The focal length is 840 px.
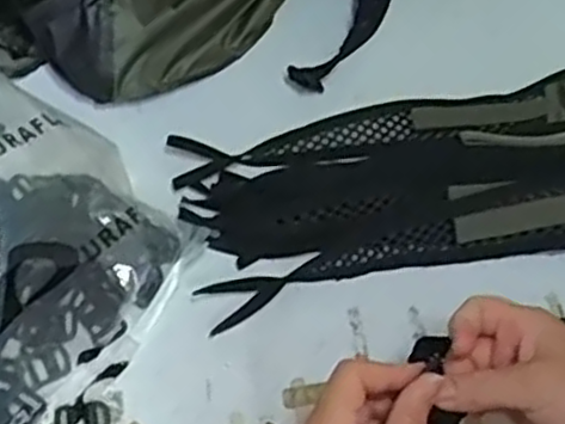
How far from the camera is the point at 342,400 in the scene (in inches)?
17.23

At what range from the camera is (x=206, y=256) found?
65.3cm

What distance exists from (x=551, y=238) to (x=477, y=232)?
5.7 cm

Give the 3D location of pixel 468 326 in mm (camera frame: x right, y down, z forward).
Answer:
(108, 66, 481)

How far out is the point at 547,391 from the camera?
43.3 centimetres

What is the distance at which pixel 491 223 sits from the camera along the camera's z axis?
0.636 meters

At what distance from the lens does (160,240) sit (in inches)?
24.92

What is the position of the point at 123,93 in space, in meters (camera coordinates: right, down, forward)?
(-0.137, -0.102, 0.733)

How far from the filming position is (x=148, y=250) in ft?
2.067

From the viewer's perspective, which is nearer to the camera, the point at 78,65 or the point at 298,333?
the point at 298,333

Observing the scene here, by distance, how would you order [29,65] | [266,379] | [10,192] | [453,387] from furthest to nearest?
[29,65]
[10,192]
[266,379]
[453,387]

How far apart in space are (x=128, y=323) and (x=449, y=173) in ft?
0.873

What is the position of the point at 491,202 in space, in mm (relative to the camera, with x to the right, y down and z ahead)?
(161, -7, 638)

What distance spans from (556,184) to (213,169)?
0.272m

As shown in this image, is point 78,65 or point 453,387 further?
point 78,65

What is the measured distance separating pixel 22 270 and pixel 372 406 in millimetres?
237

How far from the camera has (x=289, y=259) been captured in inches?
25.20

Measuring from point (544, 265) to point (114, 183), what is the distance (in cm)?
33.9

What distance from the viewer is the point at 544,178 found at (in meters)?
0.637

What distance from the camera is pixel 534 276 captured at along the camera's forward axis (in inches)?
24.82

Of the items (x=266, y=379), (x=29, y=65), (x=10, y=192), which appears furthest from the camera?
(x=29, y=65)

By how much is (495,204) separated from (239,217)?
0.655ft

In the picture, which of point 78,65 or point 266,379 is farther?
point 78,65
